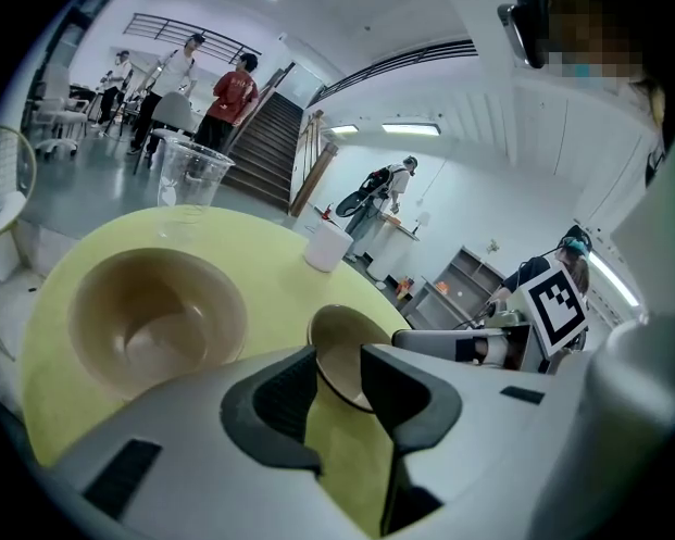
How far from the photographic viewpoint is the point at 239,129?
2120 millimetres

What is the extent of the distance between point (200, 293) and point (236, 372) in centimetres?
9.3

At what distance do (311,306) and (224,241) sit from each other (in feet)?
0.584

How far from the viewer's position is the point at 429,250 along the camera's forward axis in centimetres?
204.8

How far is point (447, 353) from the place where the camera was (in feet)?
0.380

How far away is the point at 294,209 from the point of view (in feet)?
8.037

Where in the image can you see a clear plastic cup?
(187,171)

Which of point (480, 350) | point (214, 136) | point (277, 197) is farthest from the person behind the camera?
point (277, 197)

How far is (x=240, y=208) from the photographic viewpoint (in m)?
1.646

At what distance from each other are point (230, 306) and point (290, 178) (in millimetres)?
3303

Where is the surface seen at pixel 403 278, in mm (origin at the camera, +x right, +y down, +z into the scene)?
(941, 126, 2237)

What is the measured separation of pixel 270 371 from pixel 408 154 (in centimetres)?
348.9

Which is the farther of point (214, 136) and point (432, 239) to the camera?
point (432, 239)

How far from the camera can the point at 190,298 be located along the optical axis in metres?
0.113

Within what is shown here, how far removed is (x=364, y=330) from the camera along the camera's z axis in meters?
0.154

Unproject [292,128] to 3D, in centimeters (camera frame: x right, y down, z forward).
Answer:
(-112.2, -353.1, 327.2)

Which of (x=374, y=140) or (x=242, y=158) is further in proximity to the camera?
(x=374, y=140)

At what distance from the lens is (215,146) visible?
4.426 ft
